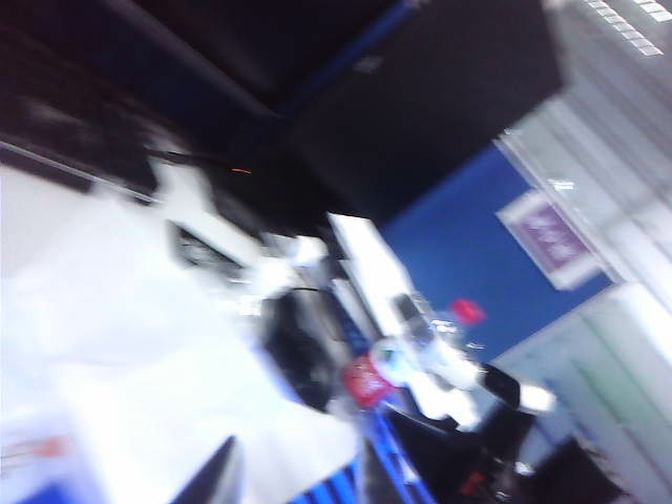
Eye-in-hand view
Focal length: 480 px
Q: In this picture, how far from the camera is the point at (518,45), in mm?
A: 695 mm
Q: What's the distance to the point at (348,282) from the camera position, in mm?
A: 700 mm
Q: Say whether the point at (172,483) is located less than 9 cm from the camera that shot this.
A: no
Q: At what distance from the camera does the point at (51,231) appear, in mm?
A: 390 mm
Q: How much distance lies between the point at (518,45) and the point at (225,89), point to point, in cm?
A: 42.4 cm
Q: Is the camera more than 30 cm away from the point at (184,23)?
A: yes
